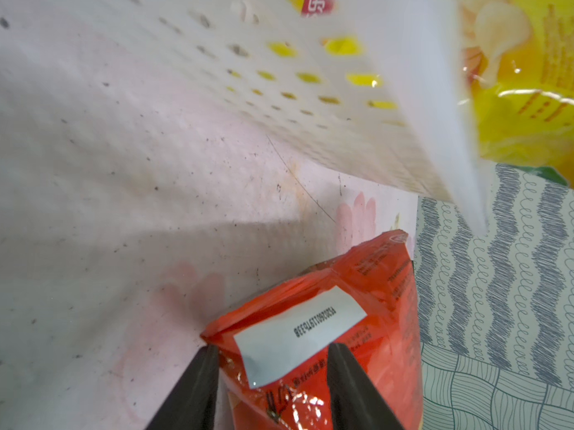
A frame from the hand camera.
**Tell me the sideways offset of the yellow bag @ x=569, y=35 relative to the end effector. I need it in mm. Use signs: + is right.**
114

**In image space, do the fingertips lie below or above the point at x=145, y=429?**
above

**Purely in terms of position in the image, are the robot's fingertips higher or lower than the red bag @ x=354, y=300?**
lower

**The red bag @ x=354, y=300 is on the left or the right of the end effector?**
right

